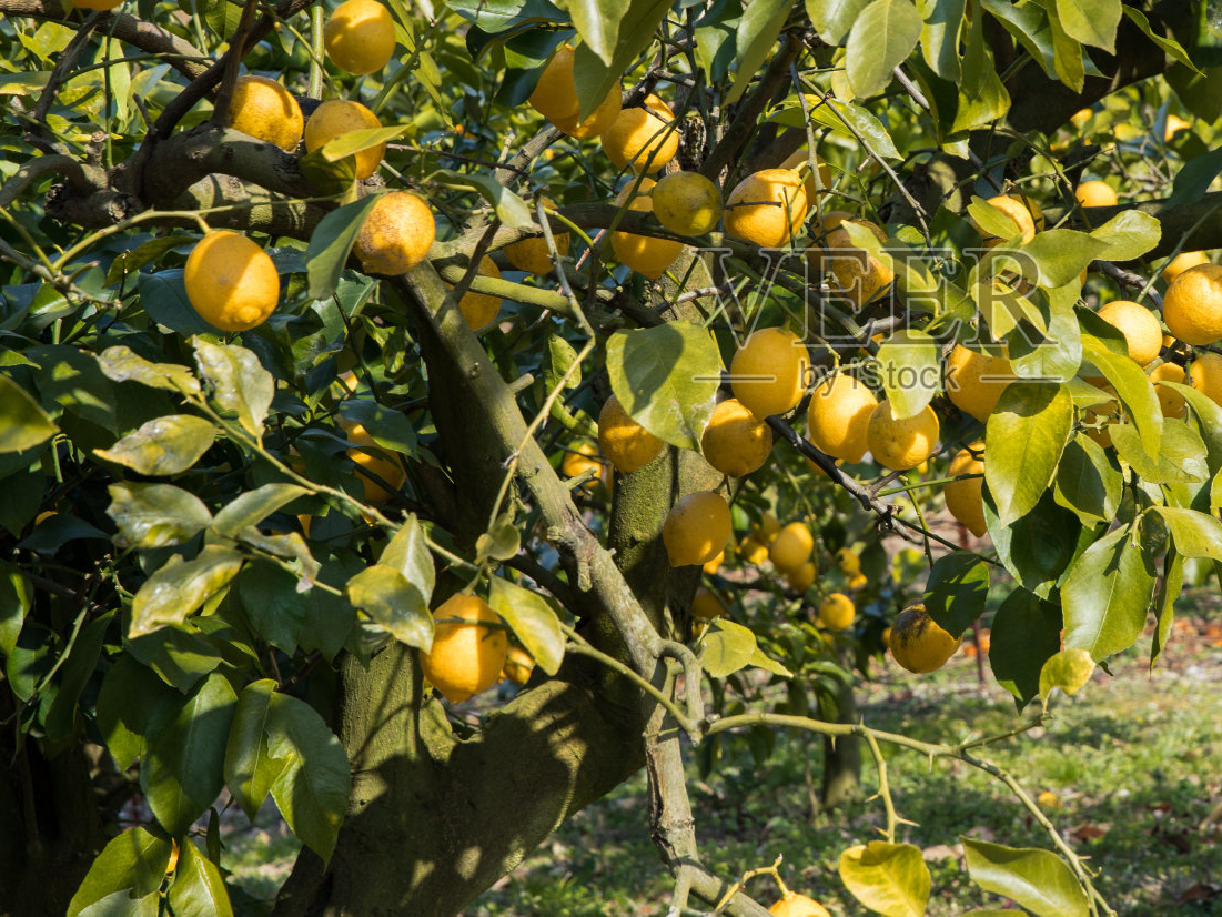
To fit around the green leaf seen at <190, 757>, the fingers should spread 5.1 cm.
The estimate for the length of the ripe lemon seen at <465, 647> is 7.0 cm.
